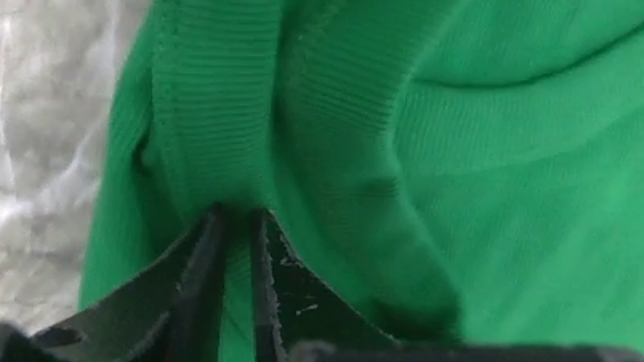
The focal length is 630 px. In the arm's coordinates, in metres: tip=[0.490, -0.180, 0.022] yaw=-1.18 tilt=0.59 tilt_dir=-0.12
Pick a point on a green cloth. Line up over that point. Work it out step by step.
Green cloth: pixel (462, 28)
Where the gripper would land: (237, 222)
Gap right in the picture ≈ 0.057 m
Gap up in the picture ≈ 0.044 m
Picture right, in the arm's axes = (cos(yaw), sin(yaw)) = (cos(-1.18), sin(-1.18)) = (0.381, -0.925)
Picture up, in the arm's axes = (-sin(yaw), cos(yaw)) = (0.925, 0.381)
Move = gap right * picture right + gap up * picture up = 0.057 * (0.381, -0.925) + 0.044 * (0.925, 0.381) = (0.062, -0.036) m
Target = tip + move = (0.490, -0.180) + (0.062, -0.036) = (0.552, -0.216) m
Distance to move = sqrt(0.062^2 + (-0.036)^2) = 0.072 m
Lined up already (within 0.02 m)? 0.072 >= 0.02, so no
